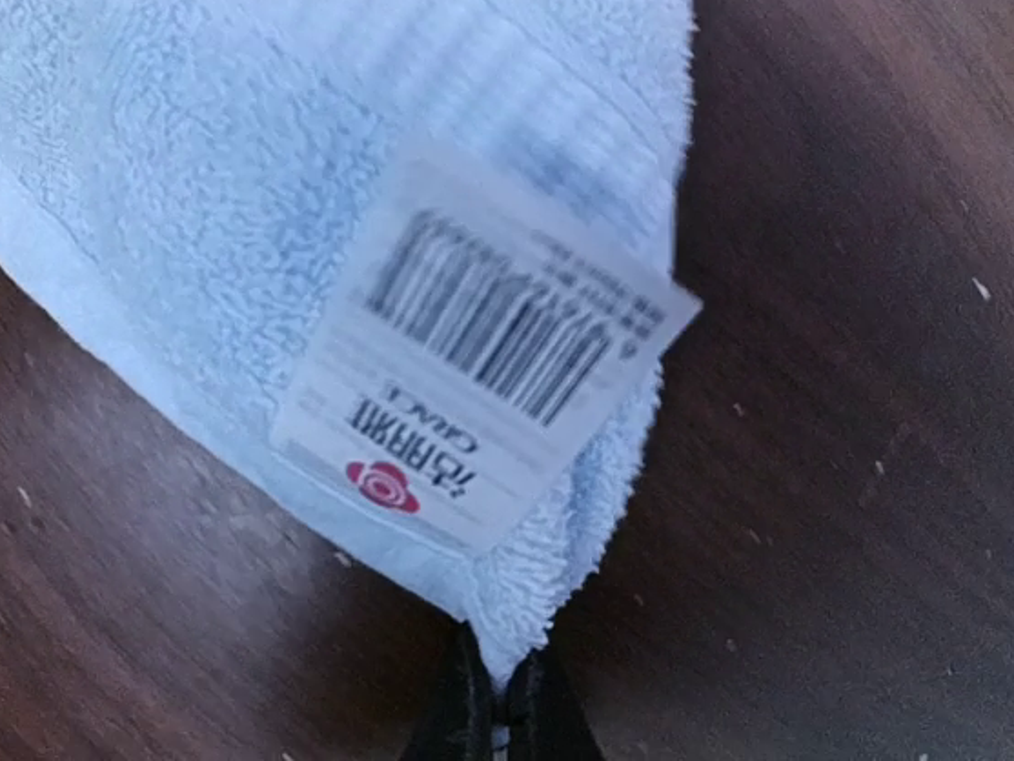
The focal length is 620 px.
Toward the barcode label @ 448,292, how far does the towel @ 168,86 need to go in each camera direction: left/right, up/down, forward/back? right: 4.5cm, down: 3.3cm, back: 0.3cm
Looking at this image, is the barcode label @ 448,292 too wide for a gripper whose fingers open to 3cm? no
